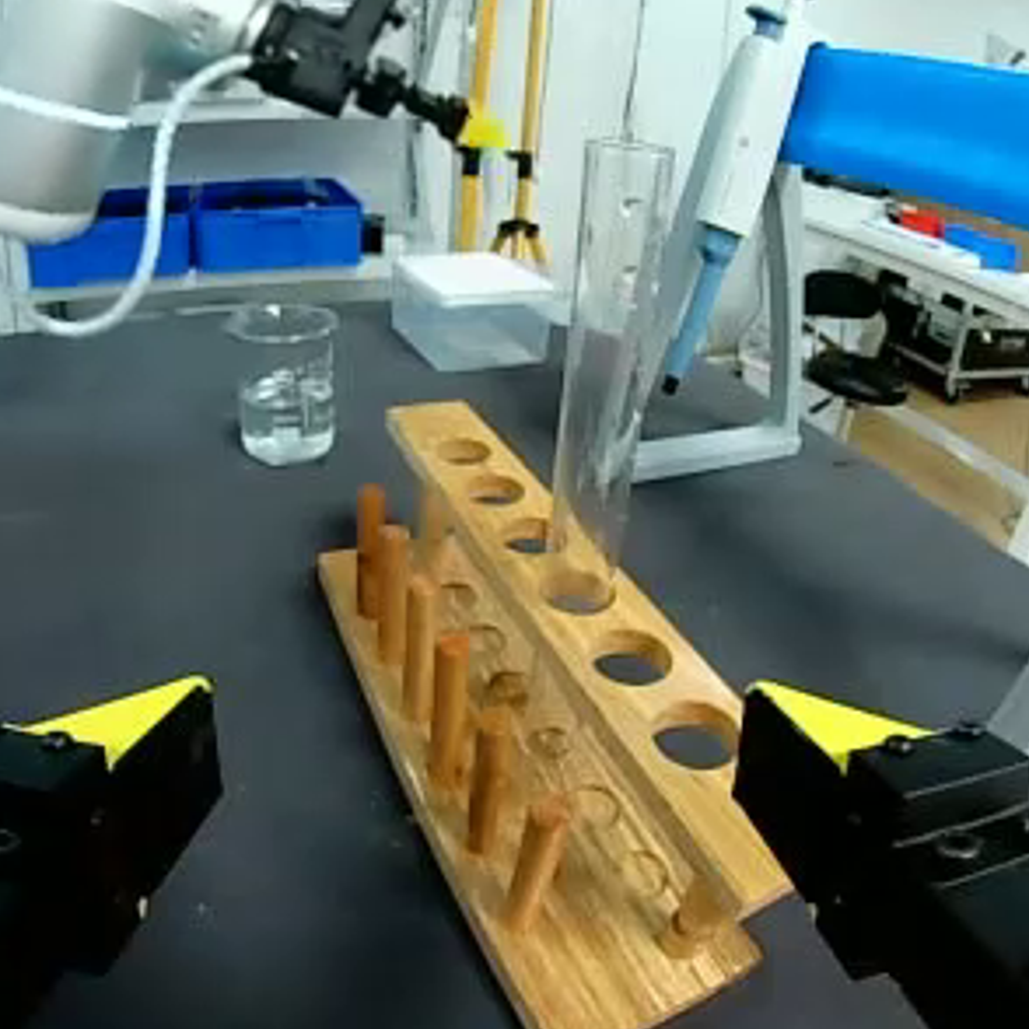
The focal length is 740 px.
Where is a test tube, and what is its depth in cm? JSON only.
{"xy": [614, 358], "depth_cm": 17.7}
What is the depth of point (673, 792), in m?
0.143
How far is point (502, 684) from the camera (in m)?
0.265
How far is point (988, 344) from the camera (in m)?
2.815
